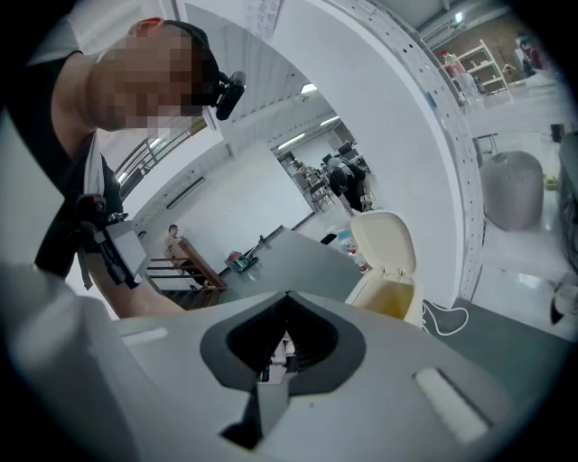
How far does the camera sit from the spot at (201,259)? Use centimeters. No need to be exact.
Around 247 centimeters

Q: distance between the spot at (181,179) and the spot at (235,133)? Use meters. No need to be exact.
Around 1.77 meters

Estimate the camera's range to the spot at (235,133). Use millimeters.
Around 2404 millimeters

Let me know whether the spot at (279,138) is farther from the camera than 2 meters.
Yes

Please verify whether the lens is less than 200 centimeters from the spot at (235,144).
No

